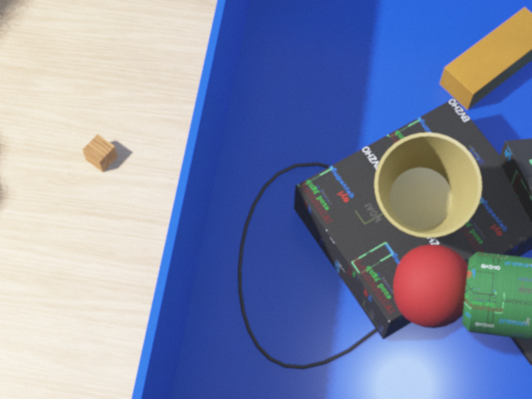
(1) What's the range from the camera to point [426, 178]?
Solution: 90.5 centimeters.
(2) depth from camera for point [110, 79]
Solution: 104.4 centimeters.
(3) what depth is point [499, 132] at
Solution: 101.2 centimeters.
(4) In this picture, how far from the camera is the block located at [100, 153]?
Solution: 98.0 centimeters.
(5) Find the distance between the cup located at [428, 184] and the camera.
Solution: 90.3 centimeters.
